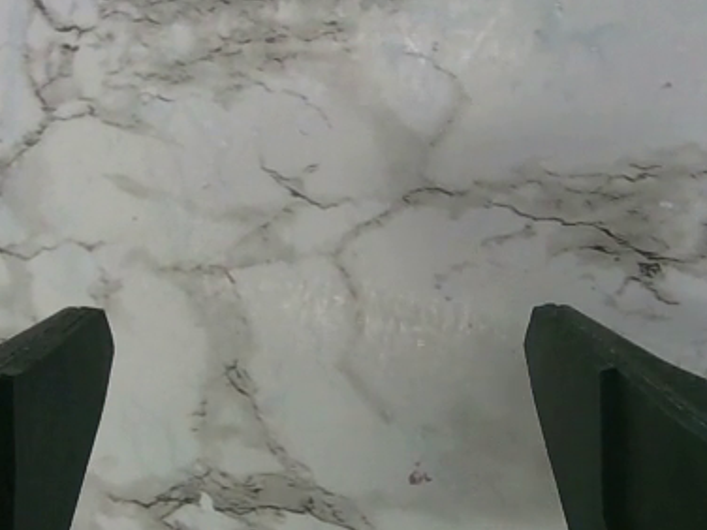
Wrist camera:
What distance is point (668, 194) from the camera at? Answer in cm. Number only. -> 19.8
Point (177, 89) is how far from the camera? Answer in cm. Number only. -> 24.7
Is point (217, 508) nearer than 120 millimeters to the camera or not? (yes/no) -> no
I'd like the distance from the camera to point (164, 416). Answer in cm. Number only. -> 27.2
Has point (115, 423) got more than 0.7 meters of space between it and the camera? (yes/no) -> no
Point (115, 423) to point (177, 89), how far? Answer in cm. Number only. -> 12.8
